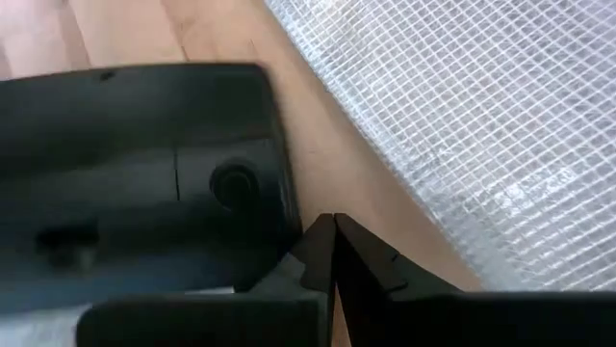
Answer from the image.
What's the distance from my viewpoint to the spot at (200, 65), in cm? Leave out the unit.

11.7

Not the pixel distance, the real one: how far is the spot at (309, 190) from the spot at (21, 154), in cm? Leave out the unit.

10.1

Say the depth of the spot at (21, 154). Answer in cm. Leave out the unit.

10.8

The spot at (397, 155) — depth, in cm? Leave out the unit.

10.8

Range to the spot at (309, 190), in cm? Leave out the unit.

11.4

Depth of the spot at (241, 130) from the viewer, in cm? Leave out the unit.

11.1

